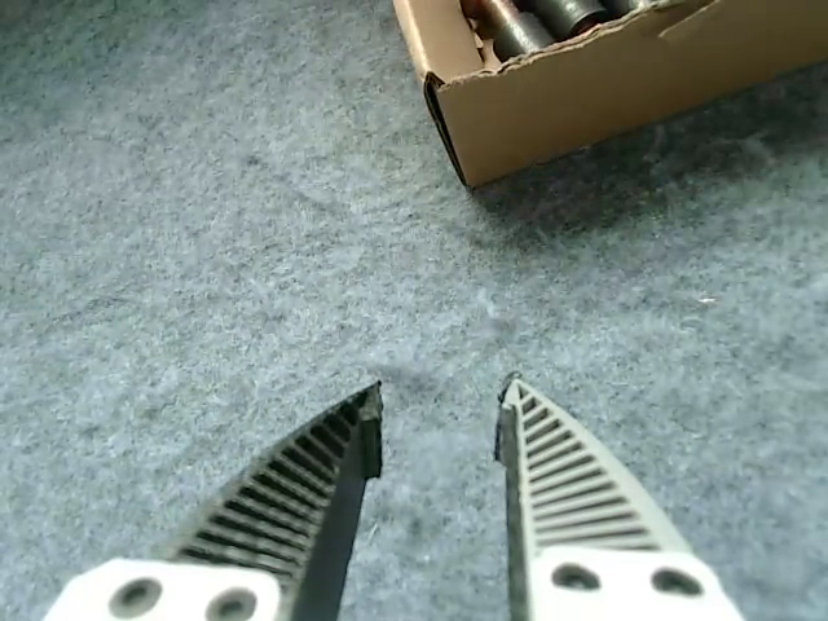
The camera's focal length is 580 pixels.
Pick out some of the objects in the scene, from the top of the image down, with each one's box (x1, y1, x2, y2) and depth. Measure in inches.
- brown cardboard box: [395, 0, 828, 186]; 6.4 in
- dark metal cylinder: [493, 13, 555, 61]; 7.4 in

